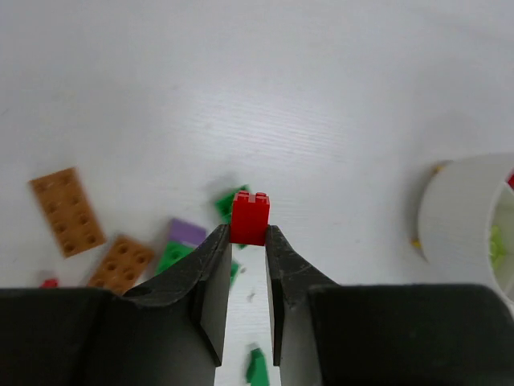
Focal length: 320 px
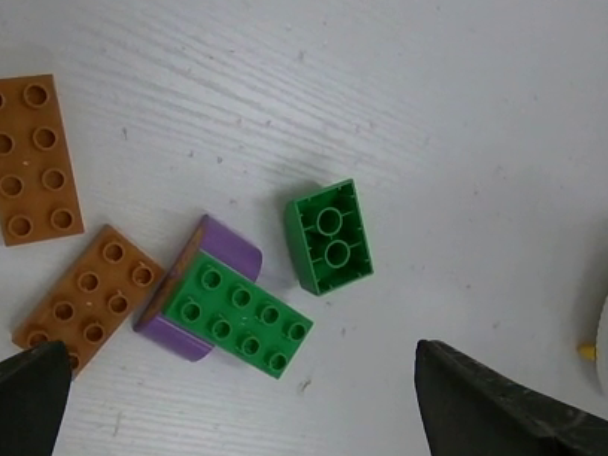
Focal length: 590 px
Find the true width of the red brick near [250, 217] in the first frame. Around 1.7 centimeters
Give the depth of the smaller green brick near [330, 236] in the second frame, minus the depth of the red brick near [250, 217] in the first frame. 13.3 centimeters
